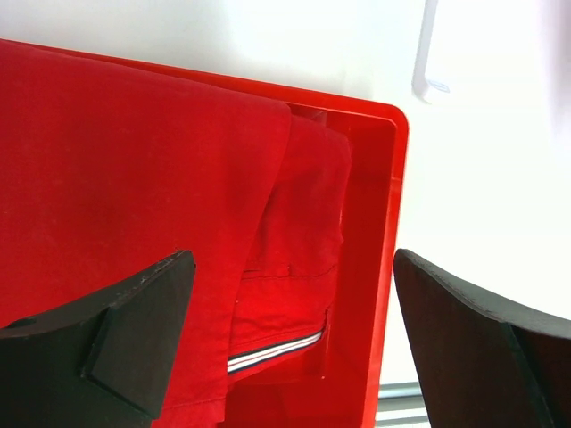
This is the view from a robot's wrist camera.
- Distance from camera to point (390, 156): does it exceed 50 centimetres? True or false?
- False
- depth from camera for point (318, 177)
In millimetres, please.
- 236 millimetres
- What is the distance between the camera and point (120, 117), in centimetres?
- 19.0 centimetres
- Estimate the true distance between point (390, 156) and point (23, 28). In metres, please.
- 0.308 metres
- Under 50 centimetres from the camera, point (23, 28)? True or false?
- True
